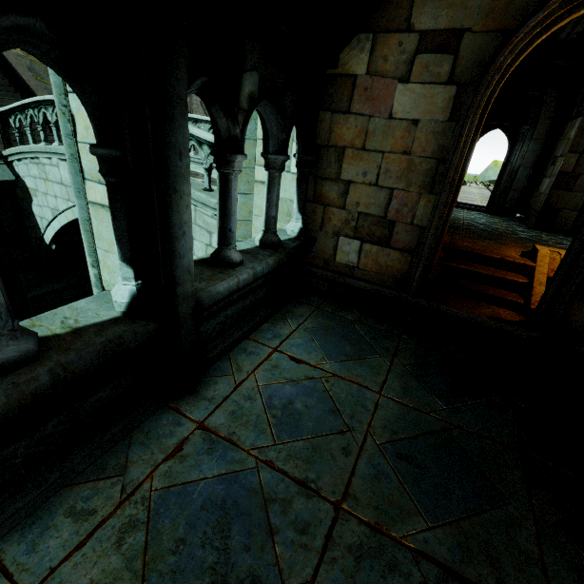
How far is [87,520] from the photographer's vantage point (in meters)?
2.04

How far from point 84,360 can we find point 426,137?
464 cm

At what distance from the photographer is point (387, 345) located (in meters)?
4.26

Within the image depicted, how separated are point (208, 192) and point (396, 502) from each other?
20.8ft

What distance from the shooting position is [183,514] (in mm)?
2132

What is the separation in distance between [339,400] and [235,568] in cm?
169

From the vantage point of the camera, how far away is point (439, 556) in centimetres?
207

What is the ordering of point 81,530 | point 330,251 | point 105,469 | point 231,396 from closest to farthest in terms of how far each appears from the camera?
point 81,530, point 105,469, point 231,396, point 330,251

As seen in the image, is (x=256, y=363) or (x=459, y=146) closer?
(x=256, y=363)

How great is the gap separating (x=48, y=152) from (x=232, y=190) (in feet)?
27.4

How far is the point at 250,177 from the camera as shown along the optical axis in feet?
18.2

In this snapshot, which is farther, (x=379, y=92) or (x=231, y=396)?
(x=379, y=92)

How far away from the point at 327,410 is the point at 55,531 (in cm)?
224

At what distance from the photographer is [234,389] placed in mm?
3221

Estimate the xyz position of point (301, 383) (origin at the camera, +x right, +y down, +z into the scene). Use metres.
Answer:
(0.10, 1.03, 3.41)

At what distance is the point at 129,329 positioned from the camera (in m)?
2.37

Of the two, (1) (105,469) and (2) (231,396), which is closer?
(1) (105,469)

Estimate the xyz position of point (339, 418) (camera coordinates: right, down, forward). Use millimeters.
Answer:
(470, 1265, 3025)

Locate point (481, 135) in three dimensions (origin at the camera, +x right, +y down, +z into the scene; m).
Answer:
(5.99, -4.94, 9.61)

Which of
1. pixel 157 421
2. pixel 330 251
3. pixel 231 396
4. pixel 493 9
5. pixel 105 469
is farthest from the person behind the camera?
pixel 330 251

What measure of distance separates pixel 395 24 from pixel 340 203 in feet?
7.59

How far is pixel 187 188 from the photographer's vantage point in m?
2.37

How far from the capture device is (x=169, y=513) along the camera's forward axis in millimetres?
2129
